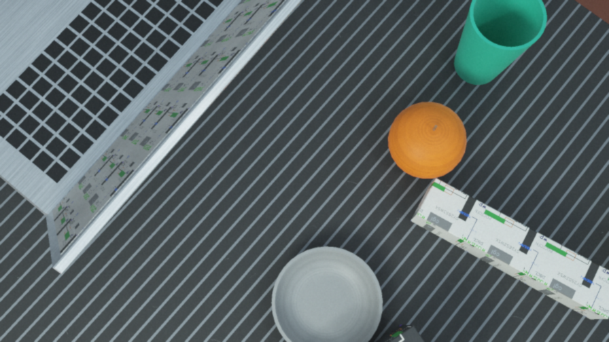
### What distance is there between the laptop at 111,96 and the box at 515,250?
A: 0.428 meters
B: 0.101 meters
C: 0.208 meters
A

### At what distance from the camera does the cup at 499,30 appear?
A: 0.622 meters
B: 1.259 meters
A

### What's the range from the camera to point 54,220?
A: 0.832 meters
B: 0.555 meters
C: 0.247 meters
D: 0.370 meters
B

### Is the bowl at 327,298 more than 0.3 meters from where the picture was taken?
A: Yes
B: No
A

### How long would a straight line from point 83,85 to the bowl at 327,298 be?
A: 1.587 meters
B: 0.942 meters
C: 0.559 meters
D: 0.332 meters
D

### distance from camera to the box at 515,250?
A: 0.904 meters
B: 2.269 meters
C: 0.570 meters
D: 1.432 meters
C

